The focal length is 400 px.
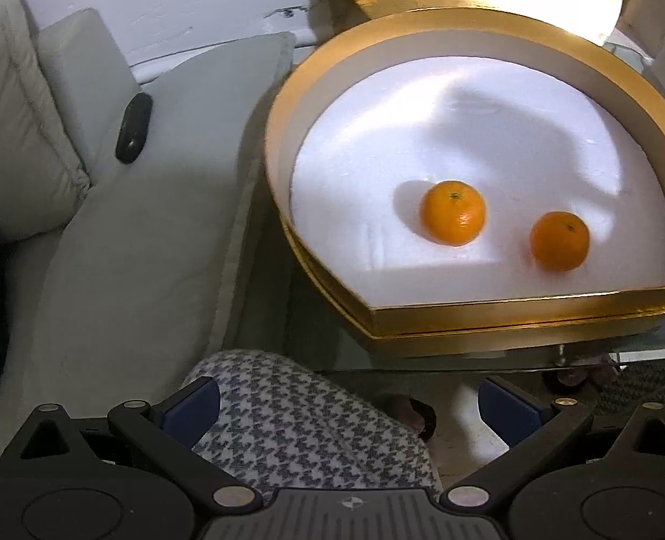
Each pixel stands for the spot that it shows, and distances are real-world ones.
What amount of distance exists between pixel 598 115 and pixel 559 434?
0.393 metres

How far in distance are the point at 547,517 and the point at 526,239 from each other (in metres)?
0.267

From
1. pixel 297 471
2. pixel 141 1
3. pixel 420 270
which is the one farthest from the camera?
pixel 141 1

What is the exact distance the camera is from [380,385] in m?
0.635

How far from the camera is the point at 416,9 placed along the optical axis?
340 mm

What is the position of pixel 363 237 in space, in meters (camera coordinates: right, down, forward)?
(0.024, -0.025, 0.302)

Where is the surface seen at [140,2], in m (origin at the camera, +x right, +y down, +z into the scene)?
(-0.287, -0.393, 0.439)

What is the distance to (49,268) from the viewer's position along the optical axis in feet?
1.333

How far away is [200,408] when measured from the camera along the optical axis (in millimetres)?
120

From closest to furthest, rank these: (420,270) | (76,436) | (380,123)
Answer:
(76,436) < (420,270) < (380,123)

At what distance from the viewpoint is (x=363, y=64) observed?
37.0 centimetres

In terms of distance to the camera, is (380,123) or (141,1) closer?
(380,123)

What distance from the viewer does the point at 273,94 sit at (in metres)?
0.396

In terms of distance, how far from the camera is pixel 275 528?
0.164 feet

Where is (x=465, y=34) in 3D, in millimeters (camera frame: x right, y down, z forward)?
(138, -255, 358)

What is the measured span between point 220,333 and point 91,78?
17.95 inches

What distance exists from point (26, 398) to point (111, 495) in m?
0.420

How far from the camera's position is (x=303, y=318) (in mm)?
341

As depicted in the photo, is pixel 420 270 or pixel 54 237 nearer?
pixel 420 270

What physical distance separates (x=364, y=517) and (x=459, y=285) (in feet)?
0.776

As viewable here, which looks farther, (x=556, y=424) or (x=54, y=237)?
(x=54, y=237)

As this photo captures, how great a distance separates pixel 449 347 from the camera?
245mm

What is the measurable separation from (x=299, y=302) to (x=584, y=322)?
22.9 centimetres
